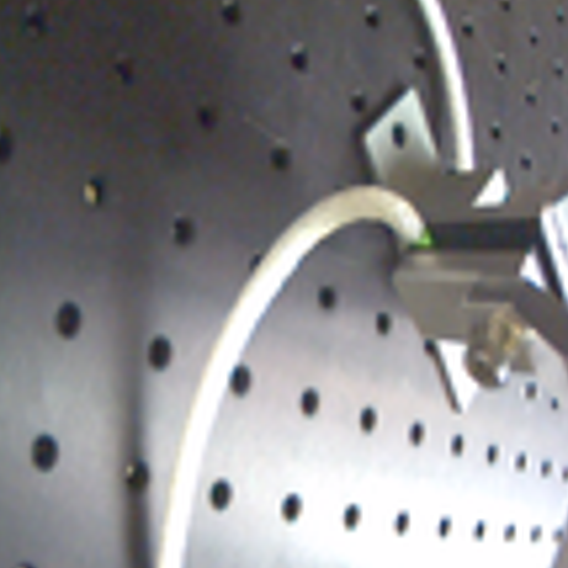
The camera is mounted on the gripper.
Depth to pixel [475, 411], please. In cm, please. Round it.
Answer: 21 centimeters
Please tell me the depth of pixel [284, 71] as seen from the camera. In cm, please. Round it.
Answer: 16 centimeters
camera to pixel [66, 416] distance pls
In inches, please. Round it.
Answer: 5 inches
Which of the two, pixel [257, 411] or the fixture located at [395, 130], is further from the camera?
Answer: the fixture located at [395, 130]
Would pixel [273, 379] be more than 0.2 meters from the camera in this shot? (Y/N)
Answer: N
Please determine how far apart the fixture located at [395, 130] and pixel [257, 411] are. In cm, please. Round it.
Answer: 9 centimeters
